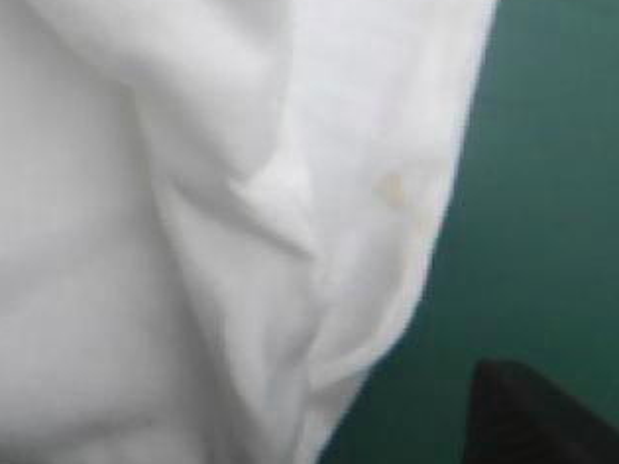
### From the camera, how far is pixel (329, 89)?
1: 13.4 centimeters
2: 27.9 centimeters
1

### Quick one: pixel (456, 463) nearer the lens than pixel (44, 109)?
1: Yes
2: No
2

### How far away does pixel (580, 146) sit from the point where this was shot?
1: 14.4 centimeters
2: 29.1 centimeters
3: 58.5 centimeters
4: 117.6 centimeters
1

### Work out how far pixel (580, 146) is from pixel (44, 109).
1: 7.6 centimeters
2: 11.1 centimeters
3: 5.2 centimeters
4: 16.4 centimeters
1

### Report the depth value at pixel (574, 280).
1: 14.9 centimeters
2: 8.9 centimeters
1

